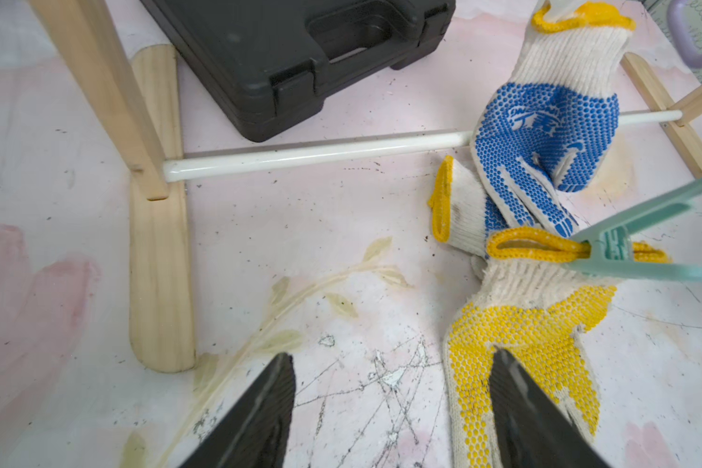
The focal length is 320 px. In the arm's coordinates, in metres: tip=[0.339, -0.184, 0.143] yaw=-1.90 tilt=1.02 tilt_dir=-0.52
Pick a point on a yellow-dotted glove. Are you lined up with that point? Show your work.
Yellow-dotted glove: at (525, 336)
Spot straight below the gripper: (335, 378)
Gap right in the image: about 0.120 m
Gap up in the image: about 0.022 m
Image right, in the arm's axes = (cos(yaw), sin(yaw)) = (cos(-1.90), sin(-1.90)) = (-0.323, -0.946)
Image up, in the arm's axes = (-sin(yaw), cos(yaw)) = (0.946, -0.323)
Move = gap right * image right + gap up * image up = 0.120 * (-0.323, -0.946) + 0.022 * (0.946, -0.323) = (-0.018, -0.121) m
Target = tip + move = (0.339, -0.184) + (-0.018, -0.121) = (0.321, -0.305) m
Length of the move = sqrt((-0.018)^2 + (-0.121)^2) = 0.122 m
Lined up (within 0.02 m)? 0.122 >= 0.02, so no
